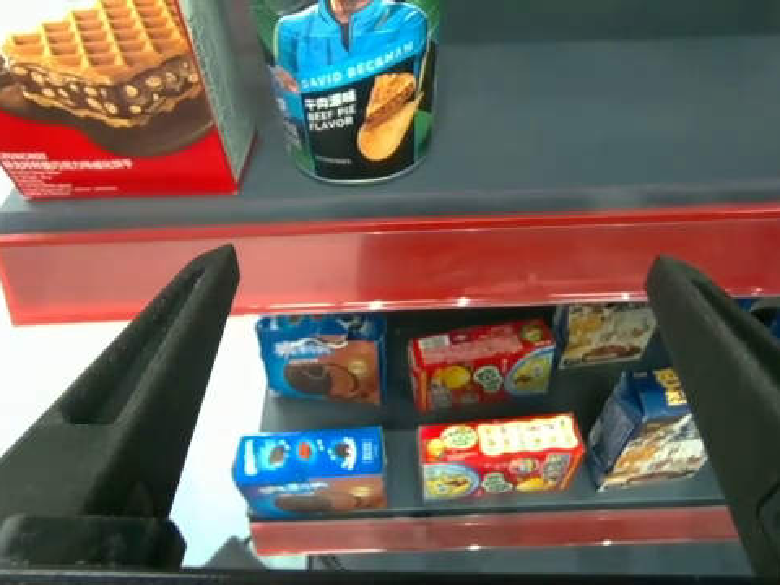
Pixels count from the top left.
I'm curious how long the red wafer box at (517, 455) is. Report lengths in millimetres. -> 149 mm
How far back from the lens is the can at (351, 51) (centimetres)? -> 19.2 cm
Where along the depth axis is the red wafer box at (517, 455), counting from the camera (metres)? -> 0.484 m
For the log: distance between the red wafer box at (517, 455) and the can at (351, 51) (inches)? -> 15.5 in
